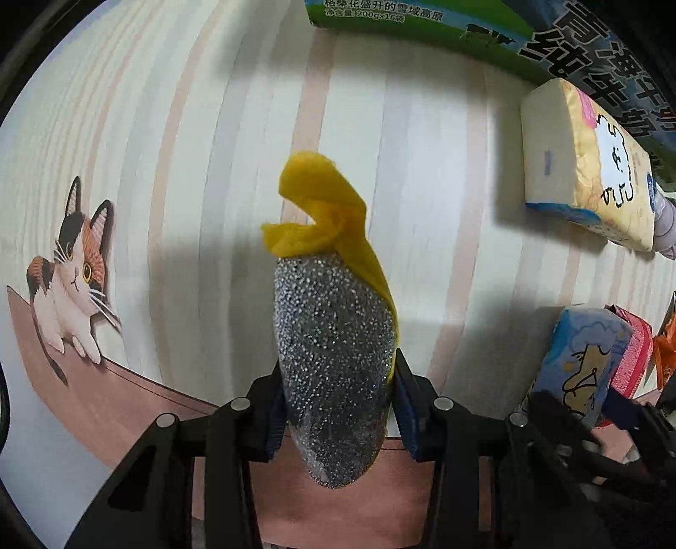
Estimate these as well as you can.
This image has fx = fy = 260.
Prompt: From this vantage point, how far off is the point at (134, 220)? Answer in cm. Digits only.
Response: 9.7

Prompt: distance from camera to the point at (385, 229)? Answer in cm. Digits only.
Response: 9.6

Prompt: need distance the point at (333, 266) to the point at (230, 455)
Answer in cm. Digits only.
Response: 6.6

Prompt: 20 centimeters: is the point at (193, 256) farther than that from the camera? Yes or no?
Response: No

